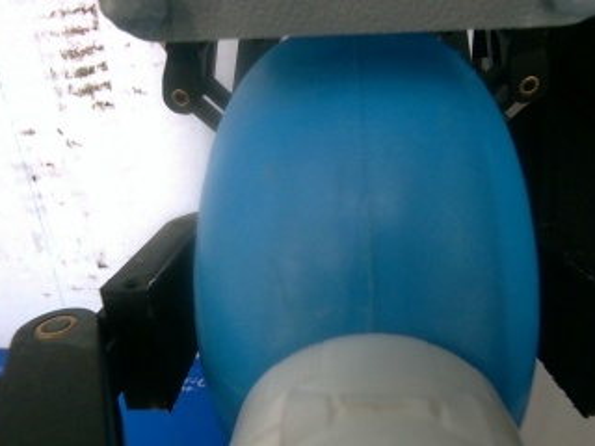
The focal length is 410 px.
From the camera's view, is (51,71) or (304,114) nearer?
(304,114)

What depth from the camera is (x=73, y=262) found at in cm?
31.1

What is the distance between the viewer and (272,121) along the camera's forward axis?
6.8 cm

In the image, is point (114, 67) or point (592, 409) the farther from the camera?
point (114, 67)

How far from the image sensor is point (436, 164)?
0.062 m

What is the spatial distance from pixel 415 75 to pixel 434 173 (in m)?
0.018

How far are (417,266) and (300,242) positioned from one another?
18mm

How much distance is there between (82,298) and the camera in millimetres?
320

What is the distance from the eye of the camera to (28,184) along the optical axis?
11.60 inches

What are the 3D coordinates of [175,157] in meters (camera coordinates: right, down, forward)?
(-0.081, -0.044, 0.273)

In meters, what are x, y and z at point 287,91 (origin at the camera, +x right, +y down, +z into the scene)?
(-0.002, -0.023, 0.070)

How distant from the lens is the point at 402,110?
2.51 inches

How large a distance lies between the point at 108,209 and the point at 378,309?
27.5cm

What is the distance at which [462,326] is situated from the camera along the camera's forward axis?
0.062 m

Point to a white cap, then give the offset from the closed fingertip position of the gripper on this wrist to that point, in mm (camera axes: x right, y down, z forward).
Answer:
(374, 394), offset (-6, 14, -64)

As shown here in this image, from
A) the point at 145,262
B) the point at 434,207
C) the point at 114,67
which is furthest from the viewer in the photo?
the point at 114,67

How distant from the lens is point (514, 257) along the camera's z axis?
0.211 ft

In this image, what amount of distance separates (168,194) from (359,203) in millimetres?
243
